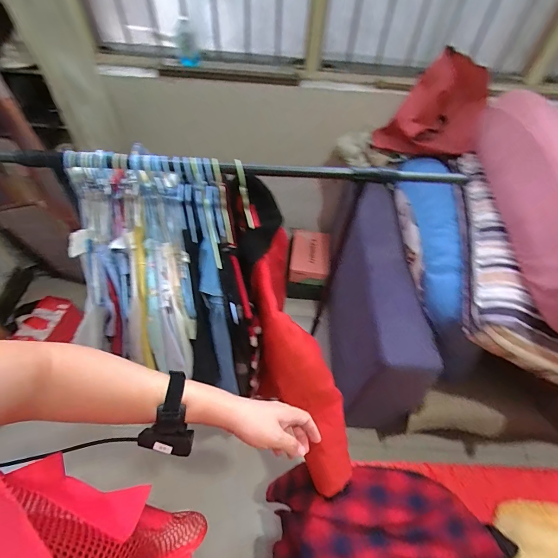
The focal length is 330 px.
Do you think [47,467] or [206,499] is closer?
[47,467]

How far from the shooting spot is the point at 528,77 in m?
1.339

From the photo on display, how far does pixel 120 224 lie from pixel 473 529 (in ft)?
3.604

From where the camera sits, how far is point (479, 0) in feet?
4.223

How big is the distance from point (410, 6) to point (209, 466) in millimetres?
1923

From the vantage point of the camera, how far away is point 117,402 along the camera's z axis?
0.405 meters

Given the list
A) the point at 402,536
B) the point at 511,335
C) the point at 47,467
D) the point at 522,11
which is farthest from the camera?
the point at 522,11

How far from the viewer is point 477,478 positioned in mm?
949

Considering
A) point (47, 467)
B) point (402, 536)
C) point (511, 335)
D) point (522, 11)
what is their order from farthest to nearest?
1. point (522, 11)
2. point (402, 536)
3. point (511, 335)
4. point (47, 467)

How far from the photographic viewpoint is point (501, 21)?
1.263 metres

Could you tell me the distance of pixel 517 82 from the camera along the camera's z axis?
1412 millimetres

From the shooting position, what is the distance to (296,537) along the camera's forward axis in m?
0.866

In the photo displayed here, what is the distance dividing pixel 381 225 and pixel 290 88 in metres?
0.689

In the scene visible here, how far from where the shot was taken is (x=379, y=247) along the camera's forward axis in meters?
1.268

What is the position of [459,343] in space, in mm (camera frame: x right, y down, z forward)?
(592, 211, 1099)

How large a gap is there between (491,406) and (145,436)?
1.150m

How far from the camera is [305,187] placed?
5.875ft

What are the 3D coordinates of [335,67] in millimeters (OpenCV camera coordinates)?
(233, -876, 1385)

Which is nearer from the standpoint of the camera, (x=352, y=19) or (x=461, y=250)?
(x=461, y=250)

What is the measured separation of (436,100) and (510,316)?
821 millimetres

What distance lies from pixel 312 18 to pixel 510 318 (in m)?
1.226

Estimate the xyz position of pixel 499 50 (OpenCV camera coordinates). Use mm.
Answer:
(875, -905, 1326)

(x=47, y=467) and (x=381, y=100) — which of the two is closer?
(x=47, y=467)
